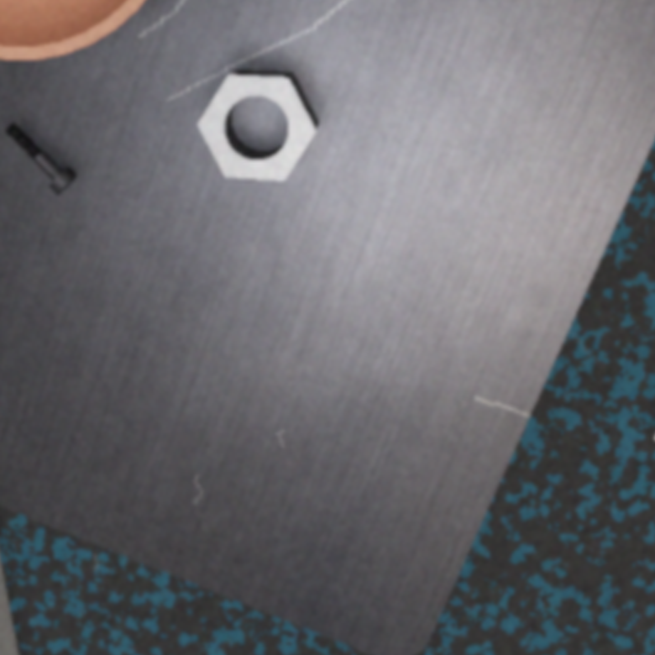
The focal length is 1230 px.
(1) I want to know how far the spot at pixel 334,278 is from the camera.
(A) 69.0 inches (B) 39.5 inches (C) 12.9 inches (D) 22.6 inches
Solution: (C) 12.9 inches
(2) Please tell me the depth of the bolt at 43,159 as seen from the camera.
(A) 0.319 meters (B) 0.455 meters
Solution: (A) 0.319 meters
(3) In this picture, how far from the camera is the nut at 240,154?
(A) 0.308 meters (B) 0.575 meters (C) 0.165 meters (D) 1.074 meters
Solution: (A) 0.308 meters
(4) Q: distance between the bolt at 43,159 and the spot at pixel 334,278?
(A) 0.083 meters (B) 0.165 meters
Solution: (A) 0.083 meters
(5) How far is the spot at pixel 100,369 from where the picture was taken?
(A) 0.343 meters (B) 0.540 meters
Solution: (A) 0.343 meters
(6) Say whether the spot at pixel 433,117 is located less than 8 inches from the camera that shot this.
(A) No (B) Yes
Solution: (A) No
